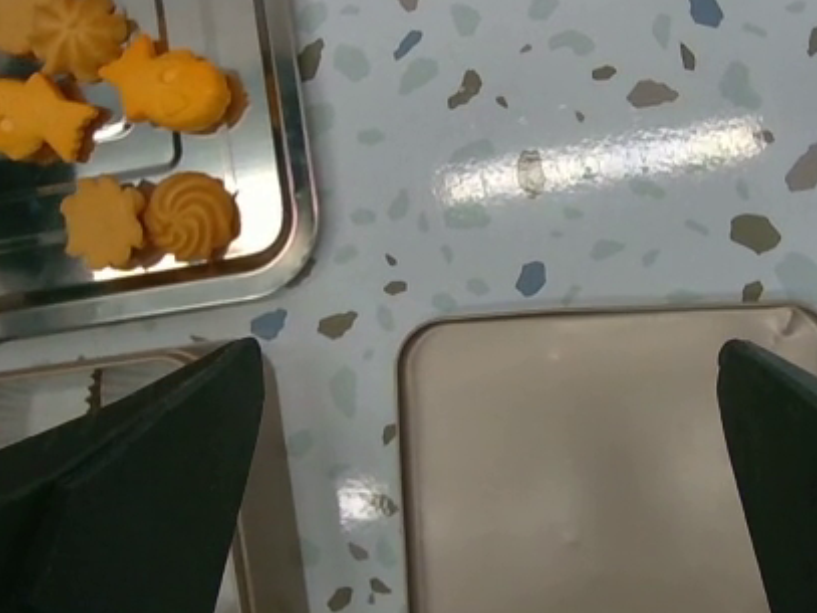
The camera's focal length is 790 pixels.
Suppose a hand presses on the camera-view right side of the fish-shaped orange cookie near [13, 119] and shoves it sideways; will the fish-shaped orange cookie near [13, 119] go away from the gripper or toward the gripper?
Away from the gripper
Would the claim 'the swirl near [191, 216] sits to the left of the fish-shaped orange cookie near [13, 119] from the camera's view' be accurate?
No
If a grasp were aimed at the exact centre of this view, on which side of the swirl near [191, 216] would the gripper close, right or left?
Right
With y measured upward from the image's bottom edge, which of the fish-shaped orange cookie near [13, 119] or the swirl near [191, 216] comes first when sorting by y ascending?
The swirl
